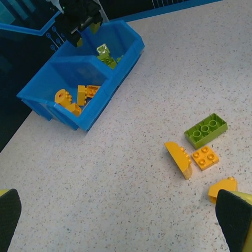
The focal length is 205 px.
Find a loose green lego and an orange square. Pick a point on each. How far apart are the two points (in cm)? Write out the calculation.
Loose green lego: at (205, 129), depth ≈ 35.5 cm
Orange square: at (204, 158), depth ≈ 33.1 cm
Offset across the image ≈ 4.7 cm
Depth offset = 35.5 - 33.1 = 2.4 cm
Distance = sqrt(offset across the image^2 + depth offset^2) = sqrt(4.7^2 + 2.4^2) = 5.3 cm
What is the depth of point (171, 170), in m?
0.355
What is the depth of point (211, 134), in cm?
33.7
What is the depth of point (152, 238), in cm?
30.6
